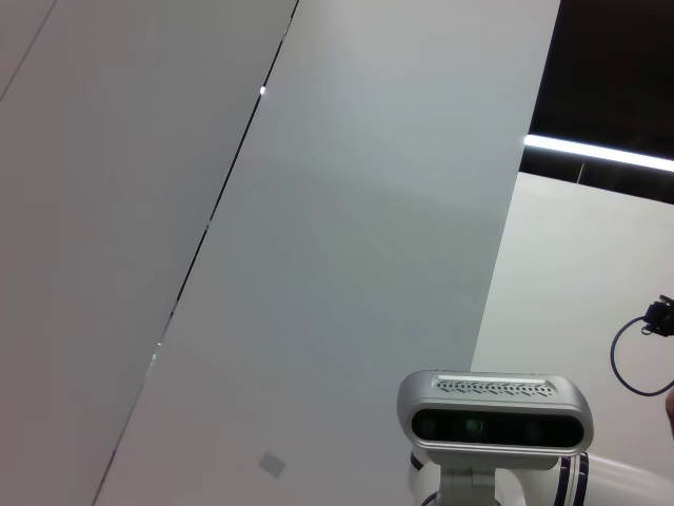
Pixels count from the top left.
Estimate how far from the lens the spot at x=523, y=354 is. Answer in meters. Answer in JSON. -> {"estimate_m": 2.415}
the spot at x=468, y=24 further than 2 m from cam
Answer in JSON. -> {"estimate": false}
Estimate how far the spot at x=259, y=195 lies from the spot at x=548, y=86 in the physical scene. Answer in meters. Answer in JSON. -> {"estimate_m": 2.915}
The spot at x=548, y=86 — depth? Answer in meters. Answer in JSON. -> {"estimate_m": 3.407}
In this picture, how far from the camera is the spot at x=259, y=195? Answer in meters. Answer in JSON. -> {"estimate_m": 0.897}
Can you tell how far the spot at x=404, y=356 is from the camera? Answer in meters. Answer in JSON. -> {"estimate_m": 0.806}
